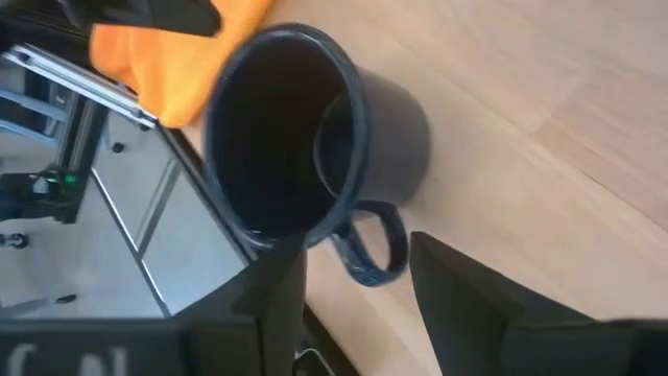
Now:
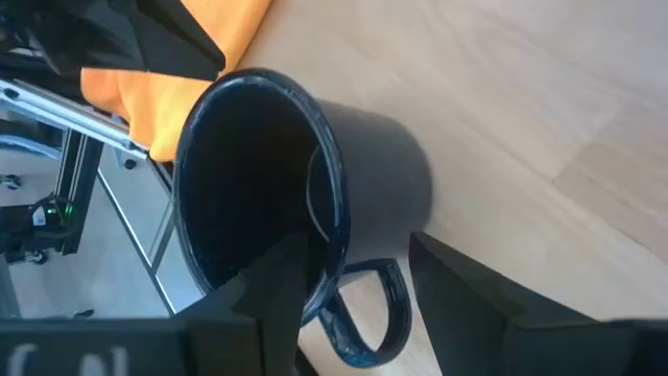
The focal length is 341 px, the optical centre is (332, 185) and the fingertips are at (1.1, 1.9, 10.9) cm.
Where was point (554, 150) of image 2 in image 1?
[535, 109]
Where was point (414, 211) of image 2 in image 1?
[414, 168]
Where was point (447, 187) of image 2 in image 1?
[444, 145]
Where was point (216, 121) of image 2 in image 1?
[252, 70]
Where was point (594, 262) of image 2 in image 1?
[565, 203]
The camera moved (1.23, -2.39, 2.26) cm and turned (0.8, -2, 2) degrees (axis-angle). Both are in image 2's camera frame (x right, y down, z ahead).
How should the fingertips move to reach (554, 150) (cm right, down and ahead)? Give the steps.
Same point in image 1: (535, 109)
Lens distortion: small
With the camera's turn undone = (535, 109) rotated by (-0.8, 2, -2) degrees = (548, 105)
Shift in y = 105 - 150 = -45 px
Pixels from centre = 105 - 185 = -80 px
Depth = (focal length * move down - pixels from centre * move ahead) / shift = (341 * (-2.39) - (-80) * 2.26) / (-45) = (-814.99 - (-180.8)) / (-45) = -634.19 / (-45) = 14.1 cm
Right of the camera = (x - centre x) * depth / focal length = (554 - 332) * 14.1 / 341 = 9.2 cm
Down from the camera = (y - centre y) * depth / focal length = (150 - 185) * 14.1 / 341 = -1.4 cm
Offset = (right, down, depth) - fingertips = (9.2, -1.4, 14.1) - (1.1, 1.9, 10.9) = (8.1, -3.3, 3.2) cm
Is that point where the fingertips would close? no
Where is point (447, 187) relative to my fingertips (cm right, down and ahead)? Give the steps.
Same point in image 1: (444, 145)
Lens distortion: small
With the camera's turn undone = (444, 145) rotated by (-0.8, 2, -2) degrees = (456, 145)
Shift in y = 145 - 187 = -42 px
Pixels from centre = 145 - 185 = -40 px
Depth = (focal length * move down - pixels from centre * move ahead) / shift = (341 * (-2.39) - (-40) * 2.26) / (-42) = (-814.99 - (-90.4)) / (-42) = -724.59 / (-42) = 17.3 cm
Right of the camera = (x - centre x) * depth / focal length = (447 - 332) * 17.3 / 341 = 5.8 cm
Down from the camera = (y - centre y) * depth / focal length = (187 - 185) * 17.3 / 341 = 0.1 cm
Offset = (right, down, depth) - fingertips = (5.8, 0.1, 17.3) - (1.1, 1.9, 10.9) = (4.7, -1.8, 6.4) cm
Is that point where the fingertips would close? no
